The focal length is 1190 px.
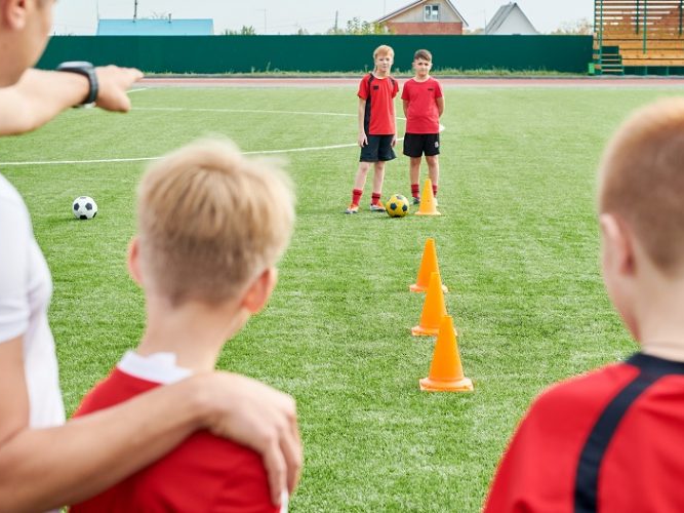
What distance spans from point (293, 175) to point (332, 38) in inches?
1584

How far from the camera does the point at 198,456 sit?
1850mm

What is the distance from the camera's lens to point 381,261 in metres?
9.54

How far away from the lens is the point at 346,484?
4753 millimetres

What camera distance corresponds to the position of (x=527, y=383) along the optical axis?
6176 mm

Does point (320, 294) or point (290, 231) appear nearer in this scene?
point (290, 231)

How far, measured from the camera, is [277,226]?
2048 mm

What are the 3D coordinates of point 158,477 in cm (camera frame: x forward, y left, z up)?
(185, 29, -34)

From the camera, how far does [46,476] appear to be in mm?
1725

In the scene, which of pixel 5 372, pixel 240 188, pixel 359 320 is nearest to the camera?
pixel 5 372

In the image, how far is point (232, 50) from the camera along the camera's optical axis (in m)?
54.9

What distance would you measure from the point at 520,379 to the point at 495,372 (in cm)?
16

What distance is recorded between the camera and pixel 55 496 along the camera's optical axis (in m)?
1.75

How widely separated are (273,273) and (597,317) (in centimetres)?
572

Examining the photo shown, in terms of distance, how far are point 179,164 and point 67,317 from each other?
18.4 ft

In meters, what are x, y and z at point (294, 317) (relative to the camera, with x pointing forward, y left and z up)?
(7.51, 0.30, -0.39)

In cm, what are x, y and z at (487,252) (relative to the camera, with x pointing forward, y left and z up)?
(988, -120, 3)

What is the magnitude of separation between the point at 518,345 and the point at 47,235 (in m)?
5.18

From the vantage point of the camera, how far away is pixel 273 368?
6.34 metres

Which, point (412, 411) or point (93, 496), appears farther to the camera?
point (412, 411)

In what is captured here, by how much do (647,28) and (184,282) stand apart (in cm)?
5705

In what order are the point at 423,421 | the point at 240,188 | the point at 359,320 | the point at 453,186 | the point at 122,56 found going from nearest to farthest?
1. the point at 240,188
2. the point at 423,421
3. the point at 359,320
4. the point at 453,186
5. the point at 122,56

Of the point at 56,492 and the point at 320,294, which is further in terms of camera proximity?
the point at 320,294
